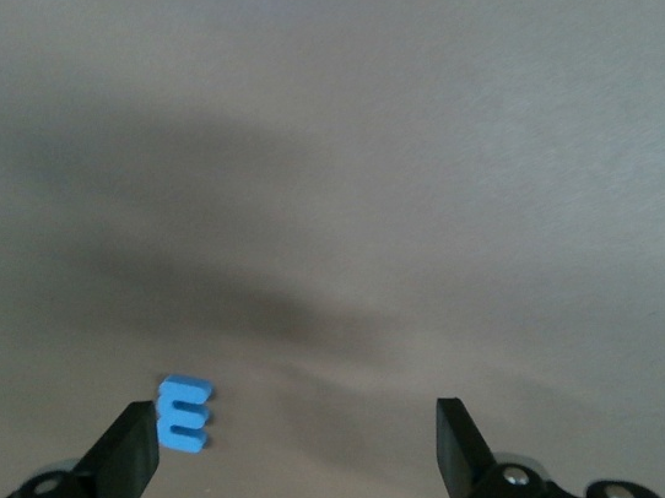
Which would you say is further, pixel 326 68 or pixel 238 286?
pixel 238 286

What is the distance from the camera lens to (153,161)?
217 mm

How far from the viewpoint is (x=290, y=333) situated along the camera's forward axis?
22.9 cm

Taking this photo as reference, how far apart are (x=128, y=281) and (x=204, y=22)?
126 mm

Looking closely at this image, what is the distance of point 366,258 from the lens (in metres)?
0.219

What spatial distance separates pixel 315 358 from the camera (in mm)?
231

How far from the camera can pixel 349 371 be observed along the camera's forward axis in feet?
0.757

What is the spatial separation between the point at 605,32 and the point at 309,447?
0.758 ft

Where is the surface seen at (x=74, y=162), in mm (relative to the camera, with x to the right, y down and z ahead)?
(-122, -41, 221)

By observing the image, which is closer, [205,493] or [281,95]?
[281,95]

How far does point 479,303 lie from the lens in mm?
219

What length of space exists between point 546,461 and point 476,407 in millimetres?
44

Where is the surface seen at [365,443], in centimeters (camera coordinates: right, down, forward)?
(1.6, 9.6, 23.8)

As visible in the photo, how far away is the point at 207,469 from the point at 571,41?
26.5 cm

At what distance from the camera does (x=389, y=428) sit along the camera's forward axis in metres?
0.235

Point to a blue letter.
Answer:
(180, 412)

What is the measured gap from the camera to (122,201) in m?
0.223

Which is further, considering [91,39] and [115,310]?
[115,310]
